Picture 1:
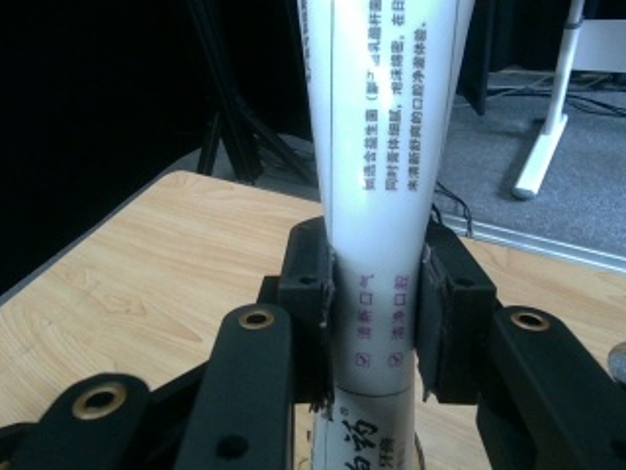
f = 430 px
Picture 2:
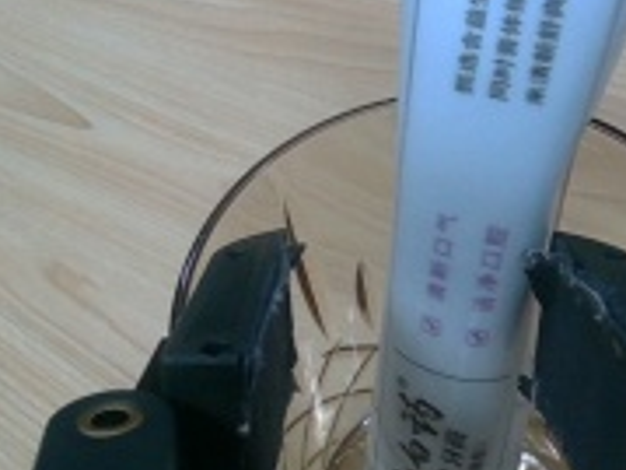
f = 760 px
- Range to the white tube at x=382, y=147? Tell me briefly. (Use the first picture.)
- I'd say 77 mm.
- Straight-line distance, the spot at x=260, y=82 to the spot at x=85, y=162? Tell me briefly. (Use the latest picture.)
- I get 70 mm.
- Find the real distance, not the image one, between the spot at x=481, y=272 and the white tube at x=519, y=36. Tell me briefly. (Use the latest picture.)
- Looks like 29 mm.
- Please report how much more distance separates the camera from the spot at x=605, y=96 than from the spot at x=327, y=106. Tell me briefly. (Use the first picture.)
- Close to 1521 mm.
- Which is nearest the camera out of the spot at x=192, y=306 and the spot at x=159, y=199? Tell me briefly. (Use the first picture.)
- The spot at x=192, y=306 is in front.
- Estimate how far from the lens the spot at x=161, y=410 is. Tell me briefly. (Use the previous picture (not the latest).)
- That's 64 mm.
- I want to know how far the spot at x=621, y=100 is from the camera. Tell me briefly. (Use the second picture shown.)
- It's about 254 mm away.
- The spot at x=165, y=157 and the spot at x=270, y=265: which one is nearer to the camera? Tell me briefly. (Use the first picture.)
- The spot at x=270, y=265 is closer to the camera.
